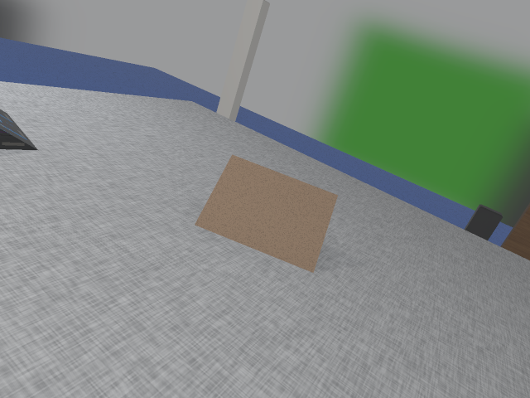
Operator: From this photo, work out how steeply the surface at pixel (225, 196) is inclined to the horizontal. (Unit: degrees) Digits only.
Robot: 40
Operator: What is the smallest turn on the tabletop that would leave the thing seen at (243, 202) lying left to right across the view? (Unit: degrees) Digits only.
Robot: 12
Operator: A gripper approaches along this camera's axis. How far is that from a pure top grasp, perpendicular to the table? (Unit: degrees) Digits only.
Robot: 69
